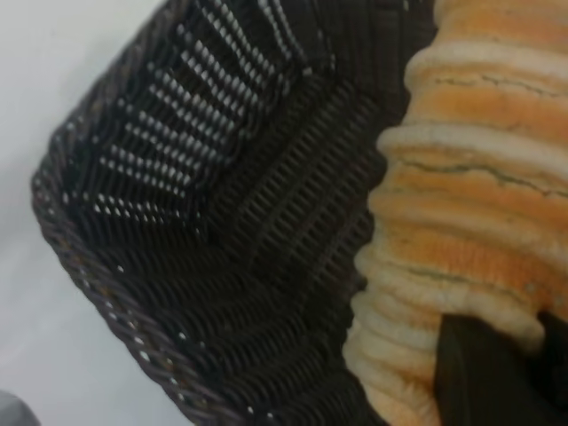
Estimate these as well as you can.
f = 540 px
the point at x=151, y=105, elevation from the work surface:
7.0 cm
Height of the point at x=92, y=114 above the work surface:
9.5 cm
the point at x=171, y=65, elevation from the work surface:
7.6 cm
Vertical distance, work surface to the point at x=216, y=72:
5.0 cm
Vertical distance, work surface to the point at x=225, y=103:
3.1 cm
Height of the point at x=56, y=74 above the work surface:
0.0 cm
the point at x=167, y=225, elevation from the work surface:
1.7 cm
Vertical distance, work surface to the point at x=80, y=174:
8.3 cm
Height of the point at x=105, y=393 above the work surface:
0.0 cm
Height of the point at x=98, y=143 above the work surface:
8.3 cm
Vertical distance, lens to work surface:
28.5 cm
